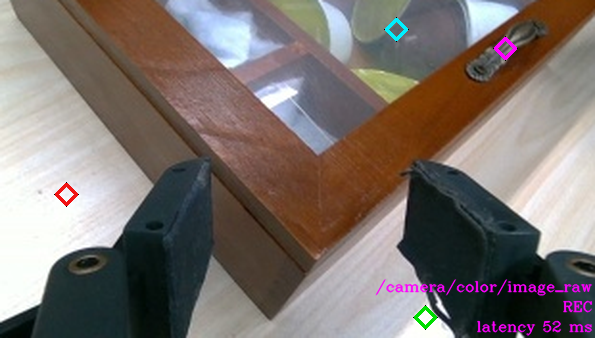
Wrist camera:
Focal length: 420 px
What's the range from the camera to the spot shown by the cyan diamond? In this image, the depth of the spot shown by the cyan diamond is roughly 19.5 cm.
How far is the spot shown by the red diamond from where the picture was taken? The distance between the lens and the spot shown by the red diamond is 15.7 cm.
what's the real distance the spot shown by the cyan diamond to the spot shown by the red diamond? The straight-line distance between the spot shown by the cyan diamond and the spot shown by the red diamond is 15.9 cm.
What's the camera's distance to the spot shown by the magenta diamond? The z-distance from the camera to the spot shown by the magenta diamond is 16.3 cm.
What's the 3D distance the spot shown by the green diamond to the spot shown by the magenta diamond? Between the spot shown by the green diamond and the spot shown by the magenta diamond, the distance is 10.9 cm.
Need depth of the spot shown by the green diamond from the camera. Judging by eye, the spot shown by the green diamond is 16.6 cm from the camera.
